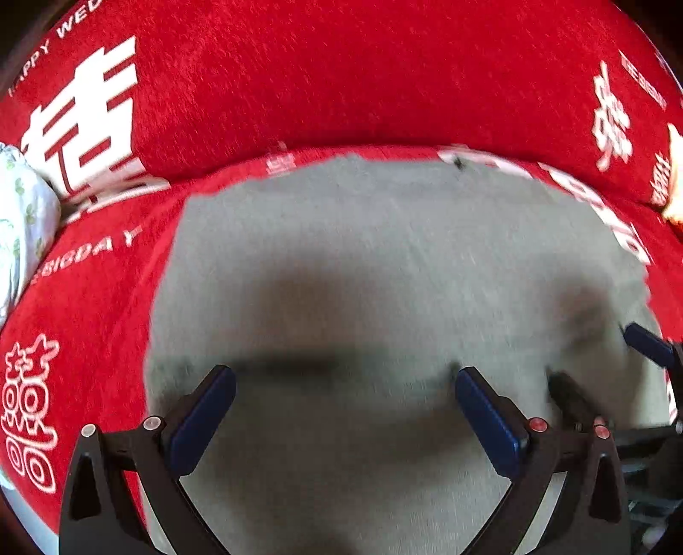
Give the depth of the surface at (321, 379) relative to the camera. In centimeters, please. 11.8 centimeters
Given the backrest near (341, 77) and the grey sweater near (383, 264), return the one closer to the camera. the grey sweater
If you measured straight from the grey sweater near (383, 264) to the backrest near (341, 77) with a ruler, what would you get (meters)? 0.211 meters
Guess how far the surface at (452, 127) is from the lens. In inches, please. 10.2 inches
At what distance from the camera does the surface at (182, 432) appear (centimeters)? 6.3 centimeters
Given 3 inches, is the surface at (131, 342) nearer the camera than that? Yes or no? no
